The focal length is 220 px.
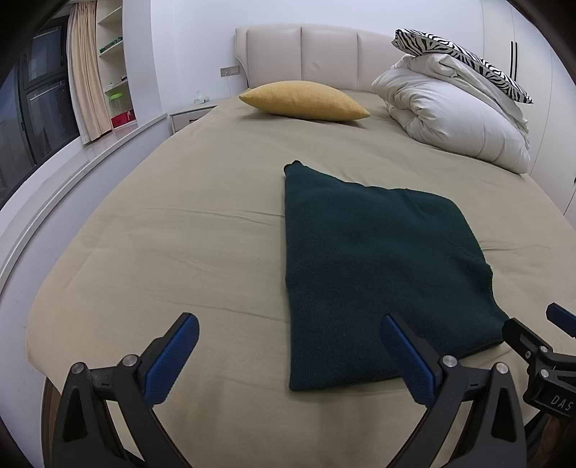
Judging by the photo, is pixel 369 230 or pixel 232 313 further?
pixel 369 230

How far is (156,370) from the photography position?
0.204 ft

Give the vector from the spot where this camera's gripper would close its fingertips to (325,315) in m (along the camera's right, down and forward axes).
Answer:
(0.032, 0.023, 0.048)

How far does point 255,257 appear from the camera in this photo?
0.241 metres

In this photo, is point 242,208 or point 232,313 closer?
point 232,313

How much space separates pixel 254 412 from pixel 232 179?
34.2 cm

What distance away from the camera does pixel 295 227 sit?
256mm

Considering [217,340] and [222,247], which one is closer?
[217,340]

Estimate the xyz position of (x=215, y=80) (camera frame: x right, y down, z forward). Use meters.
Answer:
(-0.648, -1.504, 1.482)

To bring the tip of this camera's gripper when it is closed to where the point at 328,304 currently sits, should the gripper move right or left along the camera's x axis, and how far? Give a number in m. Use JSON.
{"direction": "right", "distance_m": 0.036}

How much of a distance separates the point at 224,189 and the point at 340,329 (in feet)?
0.918

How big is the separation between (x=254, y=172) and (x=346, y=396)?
0.364 meters

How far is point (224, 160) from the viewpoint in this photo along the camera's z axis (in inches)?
16.63

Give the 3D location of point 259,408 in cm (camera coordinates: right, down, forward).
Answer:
(-2.1, 12.3, 13.5)

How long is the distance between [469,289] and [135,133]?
1.749m

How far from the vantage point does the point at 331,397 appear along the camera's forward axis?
14.0cm

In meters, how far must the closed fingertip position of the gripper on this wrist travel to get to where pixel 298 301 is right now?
0.066

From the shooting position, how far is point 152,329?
177 millimetres

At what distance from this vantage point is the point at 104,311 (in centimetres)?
18.4

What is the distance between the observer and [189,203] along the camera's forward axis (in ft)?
1.041

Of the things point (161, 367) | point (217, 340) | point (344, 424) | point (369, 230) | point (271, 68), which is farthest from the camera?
point (271, 68)

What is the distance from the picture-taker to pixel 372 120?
29.26 inches

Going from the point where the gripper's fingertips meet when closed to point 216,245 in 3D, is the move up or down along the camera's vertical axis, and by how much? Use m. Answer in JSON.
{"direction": "up", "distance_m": 0.037}

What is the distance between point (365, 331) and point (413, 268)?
0.292ft

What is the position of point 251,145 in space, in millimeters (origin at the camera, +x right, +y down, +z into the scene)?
(-85, -243, 480)

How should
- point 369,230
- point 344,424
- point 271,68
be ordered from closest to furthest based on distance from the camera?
1. point 344,424
2. point 369,230
3. point 271,68

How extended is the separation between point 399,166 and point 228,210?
37.0 centimetres
